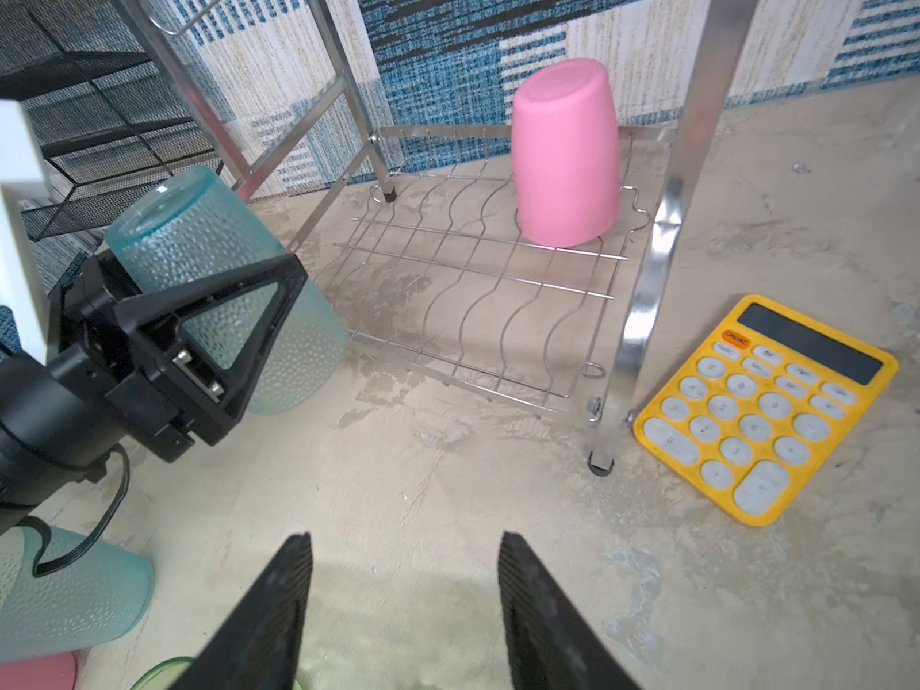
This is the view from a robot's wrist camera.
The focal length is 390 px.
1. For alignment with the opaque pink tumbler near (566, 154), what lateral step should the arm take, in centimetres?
11.2 to the right
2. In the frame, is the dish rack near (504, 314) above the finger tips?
yes
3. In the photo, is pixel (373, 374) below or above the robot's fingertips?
above
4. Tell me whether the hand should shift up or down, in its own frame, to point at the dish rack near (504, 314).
down
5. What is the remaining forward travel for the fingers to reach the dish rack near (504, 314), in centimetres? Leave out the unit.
27.5
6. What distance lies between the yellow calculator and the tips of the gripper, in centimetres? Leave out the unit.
27.9
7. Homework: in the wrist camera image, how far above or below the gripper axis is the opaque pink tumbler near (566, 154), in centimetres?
7.5 up
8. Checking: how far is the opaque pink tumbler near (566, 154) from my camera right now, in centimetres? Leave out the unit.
26.1
